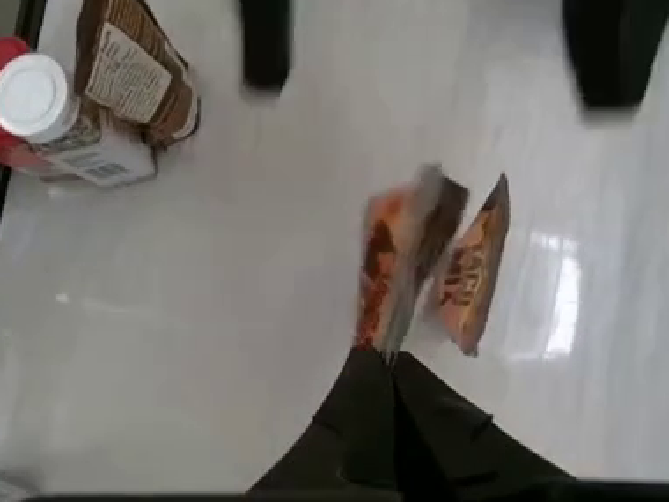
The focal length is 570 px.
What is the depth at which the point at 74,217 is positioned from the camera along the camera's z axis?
40.2 centimetres

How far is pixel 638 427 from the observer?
0.33 m

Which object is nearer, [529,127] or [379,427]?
[379,427]

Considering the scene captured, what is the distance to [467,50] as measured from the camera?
0.38 metres

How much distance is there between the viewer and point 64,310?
0.39 metres

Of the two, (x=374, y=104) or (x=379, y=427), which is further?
(x=374, y=104)

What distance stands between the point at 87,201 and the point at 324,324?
0.19 metres

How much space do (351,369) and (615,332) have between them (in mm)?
295

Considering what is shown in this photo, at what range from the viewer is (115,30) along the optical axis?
12.00 inches

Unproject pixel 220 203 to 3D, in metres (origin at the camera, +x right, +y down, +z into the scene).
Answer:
(-0.077, -0.032, 0.388)

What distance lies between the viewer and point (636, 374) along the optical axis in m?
0.33

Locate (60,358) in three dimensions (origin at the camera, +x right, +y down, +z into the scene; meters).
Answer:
(-0.188, 0.074, 0.387)

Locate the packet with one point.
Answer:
[472,273]

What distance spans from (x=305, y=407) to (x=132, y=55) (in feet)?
0.76

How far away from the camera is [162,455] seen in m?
0.37

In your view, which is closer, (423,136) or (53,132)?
(53,132)

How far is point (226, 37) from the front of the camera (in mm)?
407

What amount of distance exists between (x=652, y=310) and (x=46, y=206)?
405mm
